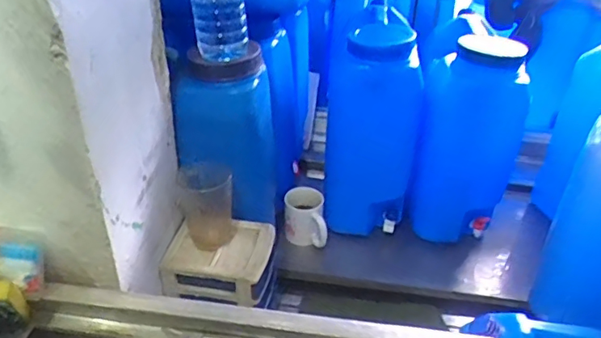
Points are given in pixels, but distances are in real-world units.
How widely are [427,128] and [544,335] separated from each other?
22.16 inches

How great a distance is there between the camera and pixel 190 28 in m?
0.870

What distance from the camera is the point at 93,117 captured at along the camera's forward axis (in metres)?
0.589

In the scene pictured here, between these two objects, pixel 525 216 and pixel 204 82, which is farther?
pixel 525 216

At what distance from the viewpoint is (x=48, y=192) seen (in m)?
0.633

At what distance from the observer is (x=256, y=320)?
2.113 ft

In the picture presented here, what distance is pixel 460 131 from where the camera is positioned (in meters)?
1.211

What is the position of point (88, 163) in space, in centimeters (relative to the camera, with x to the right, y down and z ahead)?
(-24.1, -0.6, 59.7)

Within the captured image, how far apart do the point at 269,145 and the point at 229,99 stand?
0.171 m

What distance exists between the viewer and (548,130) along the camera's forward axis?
5.066ft

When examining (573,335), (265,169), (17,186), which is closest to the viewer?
(17,186)

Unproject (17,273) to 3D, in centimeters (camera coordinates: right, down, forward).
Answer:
(-35.7, 13.2, 66.2)

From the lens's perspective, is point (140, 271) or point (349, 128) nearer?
point (140, 271)

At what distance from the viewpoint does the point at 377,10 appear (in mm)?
1170

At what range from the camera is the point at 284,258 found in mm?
1110

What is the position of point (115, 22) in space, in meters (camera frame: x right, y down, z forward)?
(-0.218, -0.173, 0.622)

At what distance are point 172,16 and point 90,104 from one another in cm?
35.3

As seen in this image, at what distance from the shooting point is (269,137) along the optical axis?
1023 mm

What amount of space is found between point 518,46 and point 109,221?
1.334m

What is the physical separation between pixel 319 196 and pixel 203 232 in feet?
1.103

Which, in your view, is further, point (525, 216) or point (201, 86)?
point (525, 216)

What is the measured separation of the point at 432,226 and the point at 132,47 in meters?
1.121

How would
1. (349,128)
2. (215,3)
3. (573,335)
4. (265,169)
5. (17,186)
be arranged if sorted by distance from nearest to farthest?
1. (17,186)
2. (573,335)
3. (215,3)
4. (265,169)
5. (349,128)
